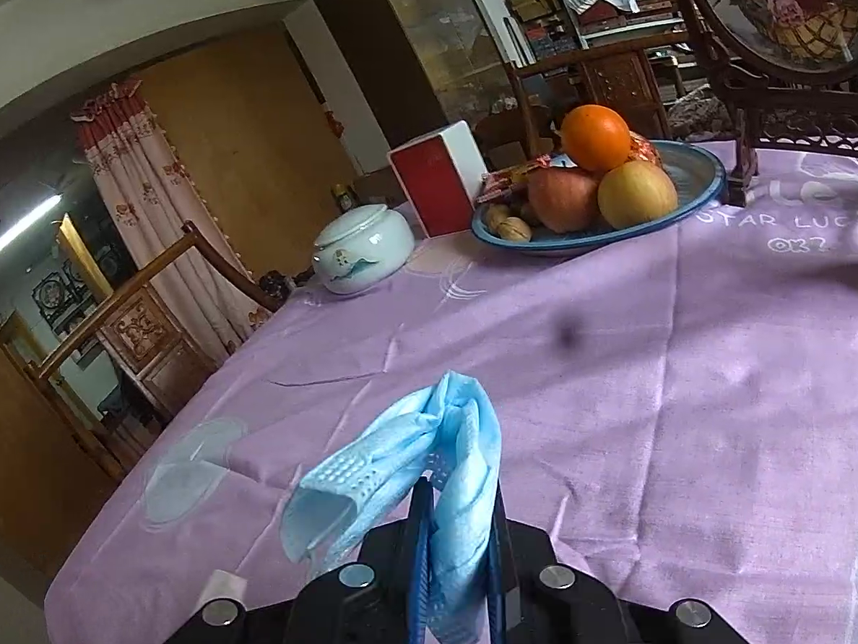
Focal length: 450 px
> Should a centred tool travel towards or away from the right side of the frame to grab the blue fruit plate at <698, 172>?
Towards.
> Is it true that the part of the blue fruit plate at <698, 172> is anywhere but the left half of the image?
Yes.
